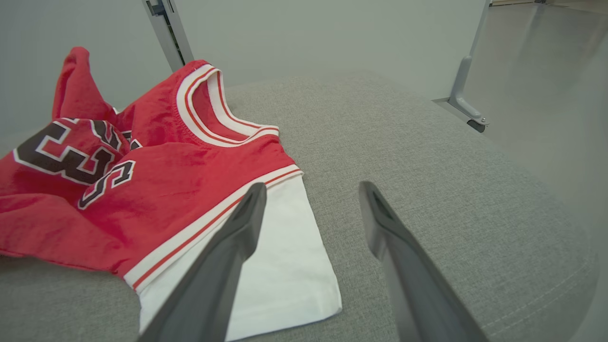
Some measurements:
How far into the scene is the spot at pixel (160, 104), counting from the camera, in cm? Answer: 26.7 cm.
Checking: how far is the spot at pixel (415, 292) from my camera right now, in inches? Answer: 2.5 in.
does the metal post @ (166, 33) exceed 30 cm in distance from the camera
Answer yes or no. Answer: Yes.
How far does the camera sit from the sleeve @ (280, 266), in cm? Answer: 17.7 cm.
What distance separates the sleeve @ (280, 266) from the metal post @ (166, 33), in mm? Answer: 761 mm.
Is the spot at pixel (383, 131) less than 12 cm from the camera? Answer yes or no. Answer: No.
